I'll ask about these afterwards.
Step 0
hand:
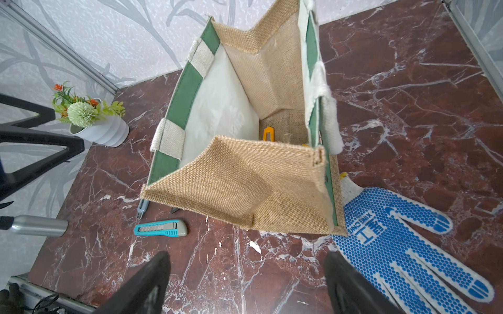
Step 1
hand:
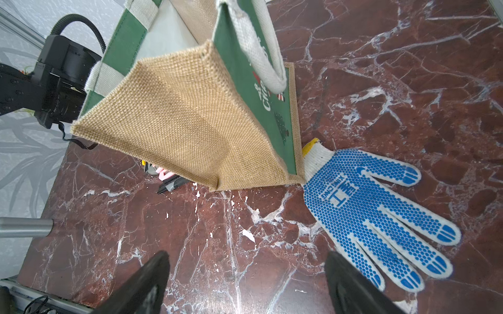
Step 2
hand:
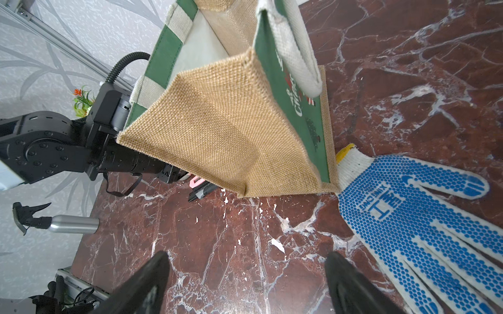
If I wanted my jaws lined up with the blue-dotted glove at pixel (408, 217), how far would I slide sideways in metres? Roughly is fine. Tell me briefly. About 0.21 m right, I think.
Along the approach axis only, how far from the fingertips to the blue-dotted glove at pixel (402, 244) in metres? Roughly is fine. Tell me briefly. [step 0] It's 0.12 m.
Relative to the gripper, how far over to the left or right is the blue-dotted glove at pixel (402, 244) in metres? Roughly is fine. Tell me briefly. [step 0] 0.23 m right to line up with the blue-dotted glove at pixel (402, 244).
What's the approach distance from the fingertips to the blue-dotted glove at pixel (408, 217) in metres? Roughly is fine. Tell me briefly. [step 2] 0.11 m ahead.
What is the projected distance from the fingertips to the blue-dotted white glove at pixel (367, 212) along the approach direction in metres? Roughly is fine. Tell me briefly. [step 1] 0.13 m in the pointing direction.
